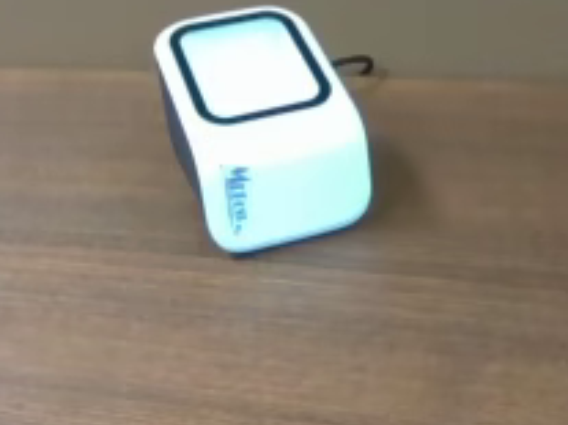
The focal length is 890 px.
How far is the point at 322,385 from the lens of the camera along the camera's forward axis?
0.38m

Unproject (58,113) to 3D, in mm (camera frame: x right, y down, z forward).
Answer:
(-158, -71, 625)

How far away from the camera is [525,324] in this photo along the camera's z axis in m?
0.40

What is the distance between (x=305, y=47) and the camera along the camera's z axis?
1.598 feet

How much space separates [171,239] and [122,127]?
0.15m

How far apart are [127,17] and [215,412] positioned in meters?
0.38

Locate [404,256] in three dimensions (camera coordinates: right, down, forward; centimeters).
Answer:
(6.0, 2.1, 45.0)

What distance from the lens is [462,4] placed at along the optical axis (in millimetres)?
594

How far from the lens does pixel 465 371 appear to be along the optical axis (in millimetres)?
379

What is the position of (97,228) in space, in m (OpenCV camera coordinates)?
(-0.102, 0.008, 0.494)

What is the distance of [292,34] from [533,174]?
6.26 inches

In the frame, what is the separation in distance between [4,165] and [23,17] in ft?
0.56

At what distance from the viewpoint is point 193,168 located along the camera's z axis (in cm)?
46.4

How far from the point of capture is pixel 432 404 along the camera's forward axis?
1.193ft

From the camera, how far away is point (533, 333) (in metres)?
0.40

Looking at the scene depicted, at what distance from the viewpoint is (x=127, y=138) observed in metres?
0.58
